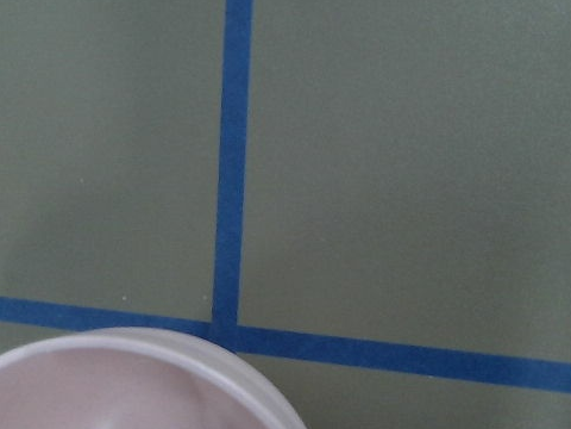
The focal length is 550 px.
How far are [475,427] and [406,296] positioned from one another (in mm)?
50

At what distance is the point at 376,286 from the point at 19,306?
5.53 inches

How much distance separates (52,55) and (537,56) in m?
0.174

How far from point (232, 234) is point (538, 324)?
10.8 centimetres

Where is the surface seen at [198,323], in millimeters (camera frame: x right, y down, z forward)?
(-33, 41, 203)

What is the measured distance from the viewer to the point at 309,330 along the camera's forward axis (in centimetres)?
19.4

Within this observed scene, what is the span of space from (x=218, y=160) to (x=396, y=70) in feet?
0.228

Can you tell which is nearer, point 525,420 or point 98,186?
point 525,420

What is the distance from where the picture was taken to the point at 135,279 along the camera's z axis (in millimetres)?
207

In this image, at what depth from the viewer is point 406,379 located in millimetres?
187

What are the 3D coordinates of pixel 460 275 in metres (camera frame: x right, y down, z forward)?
(0.059, 0.021, 0.184)

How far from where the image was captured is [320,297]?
0.193 metres

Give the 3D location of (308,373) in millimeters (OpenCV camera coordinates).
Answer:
(8, 57, 194)

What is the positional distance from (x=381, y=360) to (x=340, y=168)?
0.068 metres

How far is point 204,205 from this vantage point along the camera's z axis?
20.2 centimetres

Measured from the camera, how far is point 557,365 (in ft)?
0.583

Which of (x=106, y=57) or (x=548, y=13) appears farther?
(x=106, y=57)

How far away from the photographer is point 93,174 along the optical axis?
21.1 centimetres

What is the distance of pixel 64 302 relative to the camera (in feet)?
0.700

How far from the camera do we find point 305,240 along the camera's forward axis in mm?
194
